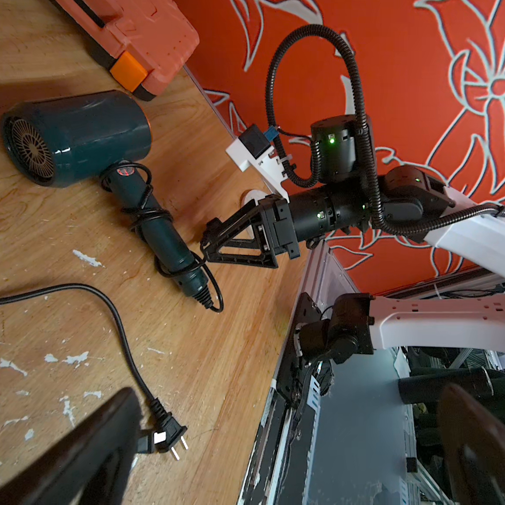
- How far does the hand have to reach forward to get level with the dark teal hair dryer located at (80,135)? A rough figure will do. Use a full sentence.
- The forward distance from the fingertips along the tool axis to the dark teal hair dryer located at (80,135) is 9 in.
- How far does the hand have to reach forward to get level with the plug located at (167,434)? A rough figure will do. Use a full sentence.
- The forward distance from the fingertips along the tool axis to the plug located at (167,434) is 4 in.
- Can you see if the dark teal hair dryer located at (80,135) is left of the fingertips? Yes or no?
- Yes.
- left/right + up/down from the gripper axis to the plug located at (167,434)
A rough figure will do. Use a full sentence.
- In the gripper's own frame, pointing the fingers straight at the plug located at (167,434) calls for a shift of 5 in to the left and 8 in down.
